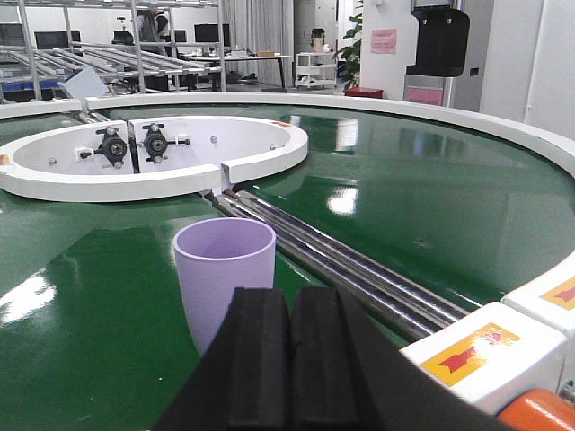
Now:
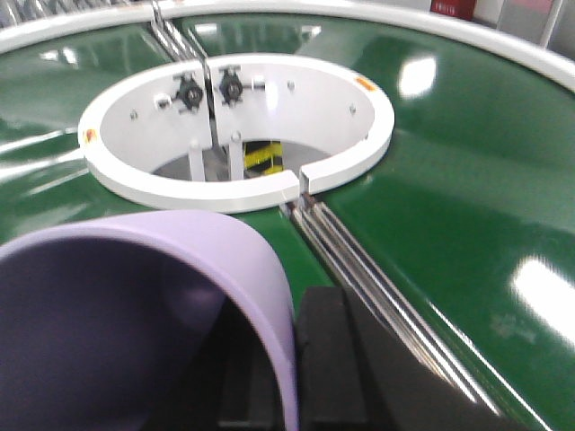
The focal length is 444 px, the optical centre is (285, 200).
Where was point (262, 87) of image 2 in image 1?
[187, 143]
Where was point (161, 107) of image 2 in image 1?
[82, 158]
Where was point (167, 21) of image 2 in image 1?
[94, 111]
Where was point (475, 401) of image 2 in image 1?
[407, 289]
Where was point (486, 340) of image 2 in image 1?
[411, 252]
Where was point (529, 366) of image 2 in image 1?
[456, 263]
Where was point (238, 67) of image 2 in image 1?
[161, 125]
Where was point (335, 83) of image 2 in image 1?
[254, 129]
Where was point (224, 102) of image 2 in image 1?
[148, 159]
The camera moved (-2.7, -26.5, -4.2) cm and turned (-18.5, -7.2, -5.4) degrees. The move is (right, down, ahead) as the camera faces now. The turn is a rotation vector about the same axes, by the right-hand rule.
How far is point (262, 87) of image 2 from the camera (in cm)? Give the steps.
In image 1: (187, 143)
Lens distortion: small
Without the rotation = (187, 143) rotated by (18.5, 7.2, 5.4) degrees = (251, -19)
Parallax in y = -19 − 87 = -106 px
Pixels from centre = -19 − 200 = -219 px
Depth = (focal length × move down − pixels from centre × move ahead) / parallax = (444 × (-26.5) − (-219) × (-4.2)) / (-106) = (-11766 − 919.8) / (-106) = -12685.8 / (-106) = 119.7 cm
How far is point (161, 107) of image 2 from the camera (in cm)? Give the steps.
In image 1: (82, 158)
Lens distortion: small
Without the rotation = (82, 158) rotated by (18.5, 7.2, 5.4) degrees = (143, -9)
Parallax in y = -9 − 107 = -116 px
Pixels from centre = -9 − 200 = -209 px
Depth = (focal length × move down − pixels from centre × move ahead) / parallax = (444 × (-26.5) − (-209) × (-4.2)) / (-116) = (-11766 − 877.8) / (-116) = -12643.8 / (-116) = 109.0 cm
